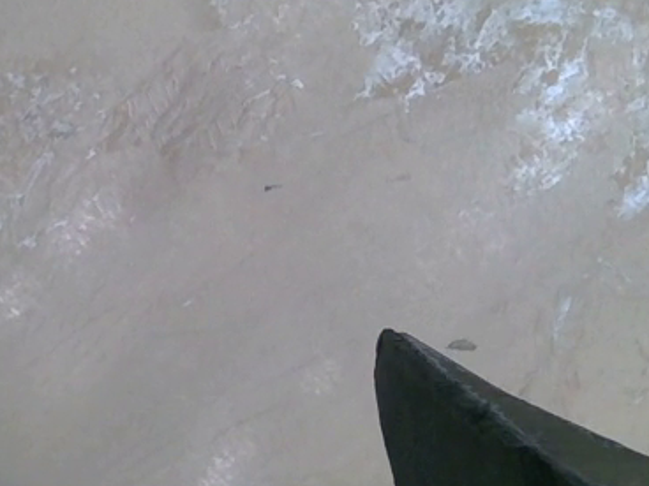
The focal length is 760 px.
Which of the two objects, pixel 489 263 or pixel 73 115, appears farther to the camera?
pixel 489 263

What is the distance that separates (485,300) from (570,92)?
0.352ft

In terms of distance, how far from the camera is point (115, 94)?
0.35 m

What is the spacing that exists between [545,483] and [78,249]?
313 millimetres

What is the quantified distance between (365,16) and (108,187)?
147 millimetres

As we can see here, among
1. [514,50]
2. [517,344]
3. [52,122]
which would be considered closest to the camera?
[52,122]

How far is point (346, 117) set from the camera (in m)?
0.37

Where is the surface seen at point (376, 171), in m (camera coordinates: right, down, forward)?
(0.024, -0.035, 0.375)

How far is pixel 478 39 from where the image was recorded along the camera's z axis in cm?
37.0

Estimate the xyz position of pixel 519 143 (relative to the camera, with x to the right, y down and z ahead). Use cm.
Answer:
(9.1, -4.8, 38.3)

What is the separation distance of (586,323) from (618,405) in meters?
0.05

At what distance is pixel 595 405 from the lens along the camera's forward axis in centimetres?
41.4

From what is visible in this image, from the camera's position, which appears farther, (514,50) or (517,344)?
(517,344)

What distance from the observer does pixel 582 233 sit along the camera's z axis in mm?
396

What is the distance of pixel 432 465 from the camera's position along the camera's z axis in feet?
0.39

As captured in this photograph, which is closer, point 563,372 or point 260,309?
point 260,309

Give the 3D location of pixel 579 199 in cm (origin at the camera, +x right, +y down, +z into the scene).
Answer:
(12.1, -2.1, 39.2)

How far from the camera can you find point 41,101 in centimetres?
34.5

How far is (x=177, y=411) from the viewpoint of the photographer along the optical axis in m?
0.38

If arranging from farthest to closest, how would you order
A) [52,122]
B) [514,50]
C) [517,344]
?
[517,344]
[514,50]
[52,122]

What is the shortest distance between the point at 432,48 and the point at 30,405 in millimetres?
267

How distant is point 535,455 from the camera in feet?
0.29

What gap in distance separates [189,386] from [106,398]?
0.04 m
